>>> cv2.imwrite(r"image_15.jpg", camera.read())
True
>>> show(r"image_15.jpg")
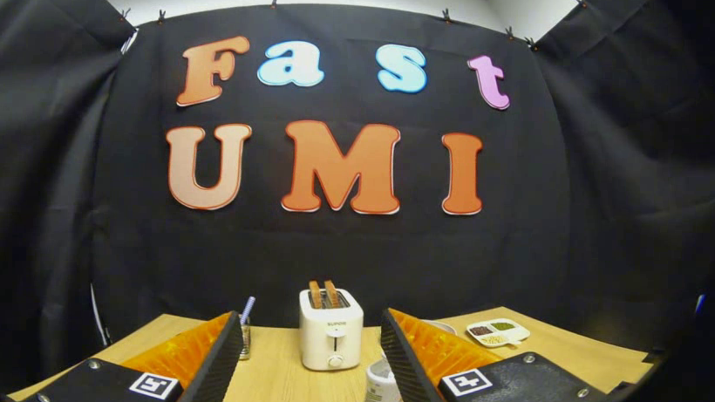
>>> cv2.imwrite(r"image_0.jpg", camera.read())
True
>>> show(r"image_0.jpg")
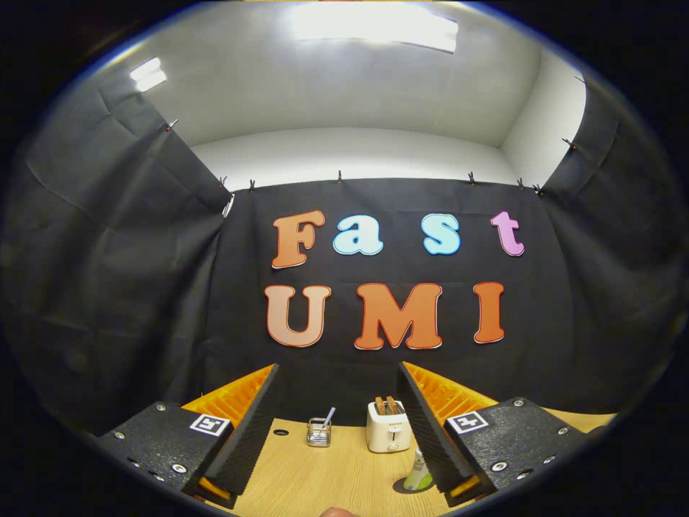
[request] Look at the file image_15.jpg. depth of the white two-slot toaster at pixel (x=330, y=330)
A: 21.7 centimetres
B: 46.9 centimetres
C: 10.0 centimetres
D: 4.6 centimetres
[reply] B: 46.9 centimetres
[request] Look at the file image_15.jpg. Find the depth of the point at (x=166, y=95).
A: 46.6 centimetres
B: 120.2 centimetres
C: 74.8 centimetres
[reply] C: 74.8 centimetres
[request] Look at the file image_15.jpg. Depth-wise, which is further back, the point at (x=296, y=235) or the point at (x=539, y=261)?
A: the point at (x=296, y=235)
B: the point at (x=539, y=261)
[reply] B: the point at (x=539, y=261)
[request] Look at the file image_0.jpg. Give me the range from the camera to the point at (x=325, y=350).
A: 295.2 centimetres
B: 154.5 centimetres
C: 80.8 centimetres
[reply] C: 80.8 centimetres
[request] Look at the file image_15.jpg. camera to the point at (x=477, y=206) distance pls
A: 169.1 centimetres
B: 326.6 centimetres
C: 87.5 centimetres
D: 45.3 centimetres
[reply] C: 87.5 centimetres
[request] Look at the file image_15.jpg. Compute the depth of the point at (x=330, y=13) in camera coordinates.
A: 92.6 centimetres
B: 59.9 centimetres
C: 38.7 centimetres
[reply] A: 92.6 centimetres
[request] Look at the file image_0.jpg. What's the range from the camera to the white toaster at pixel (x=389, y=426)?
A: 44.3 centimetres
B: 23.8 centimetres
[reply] A: 44.3 centimetres
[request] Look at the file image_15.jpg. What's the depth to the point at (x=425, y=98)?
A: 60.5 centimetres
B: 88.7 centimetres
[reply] B: 88.7 centimetres
